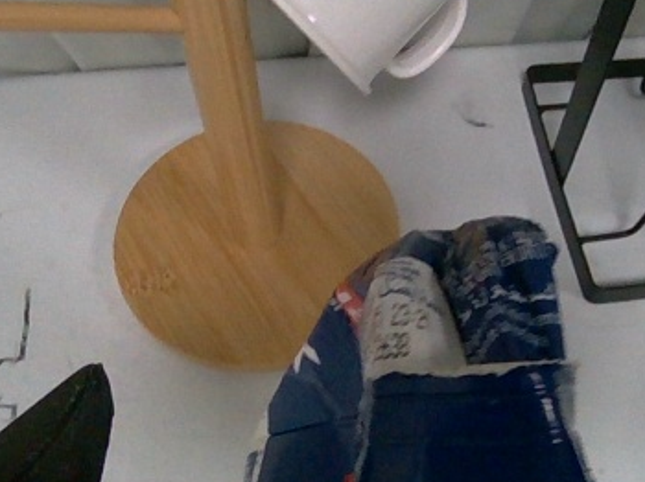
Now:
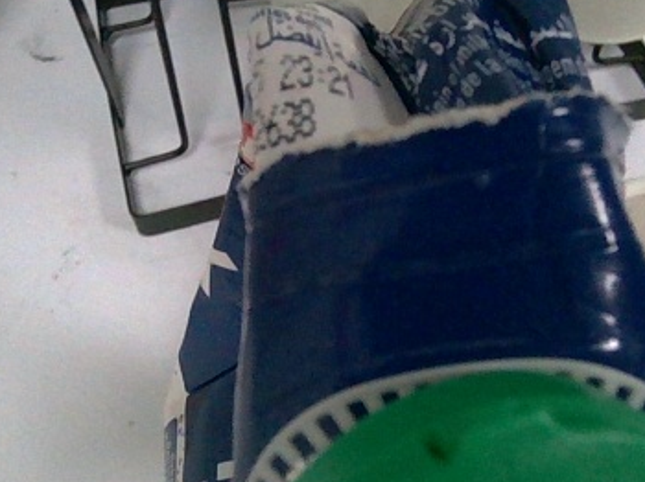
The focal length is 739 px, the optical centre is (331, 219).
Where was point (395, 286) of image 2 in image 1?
moved
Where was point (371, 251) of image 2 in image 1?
moved
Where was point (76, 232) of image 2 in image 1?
hidden
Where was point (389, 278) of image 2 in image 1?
moved
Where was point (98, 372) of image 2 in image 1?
hidden
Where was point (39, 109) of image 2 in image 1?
[479, 170]
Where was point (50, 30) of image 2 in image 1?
[479, 97]
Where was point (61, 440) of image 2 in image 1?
hidden
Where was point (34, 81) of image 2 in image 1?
[470, 143]
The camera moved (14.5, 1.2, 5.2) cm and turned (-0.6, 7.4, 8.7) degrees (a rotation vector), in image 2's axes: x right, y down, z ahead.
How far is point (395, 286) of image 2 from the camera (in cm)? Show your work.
In image 1: it moved, so can't triangulate
Estimated depth ≈ 5.6 cm
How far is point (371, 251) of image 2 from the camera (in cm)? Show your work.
In image 1: it moved, so can't triangulate
Estimated depth ≈ 5.6 cm
